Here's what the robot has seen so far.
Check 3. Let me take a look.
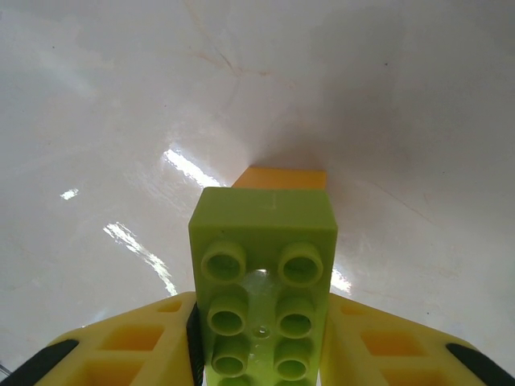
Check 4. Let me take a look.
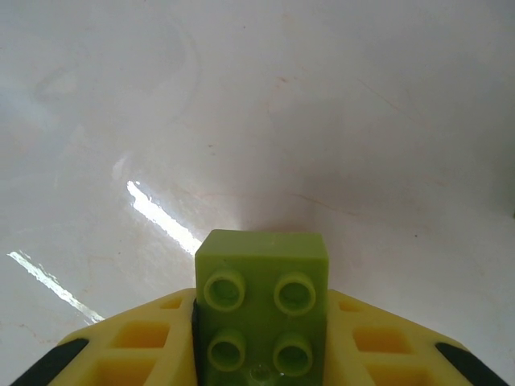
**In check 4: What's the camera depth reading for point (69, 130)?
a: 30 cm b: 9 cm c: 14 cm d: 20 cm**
c

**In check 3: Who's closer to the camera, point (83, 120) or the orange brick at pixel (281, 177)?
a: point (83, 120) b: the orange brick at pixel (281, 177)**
b

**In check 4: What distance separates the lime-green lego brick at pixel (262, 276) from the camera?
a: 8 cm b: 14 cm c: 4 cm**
a

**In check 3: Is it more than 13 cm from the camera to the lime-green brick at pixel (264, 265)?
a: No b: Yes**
a

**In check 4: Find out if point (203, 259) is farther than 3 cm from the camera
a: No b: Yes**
b

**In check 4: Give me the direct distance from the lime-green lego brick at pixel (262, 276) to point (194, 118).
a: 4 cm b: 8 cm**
b

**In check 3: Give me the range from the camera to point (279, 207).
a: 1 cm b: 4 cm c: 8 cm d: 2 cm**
c

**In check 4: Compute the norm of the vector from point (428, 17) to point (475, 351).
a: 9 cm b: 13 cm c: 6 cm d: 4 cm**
b

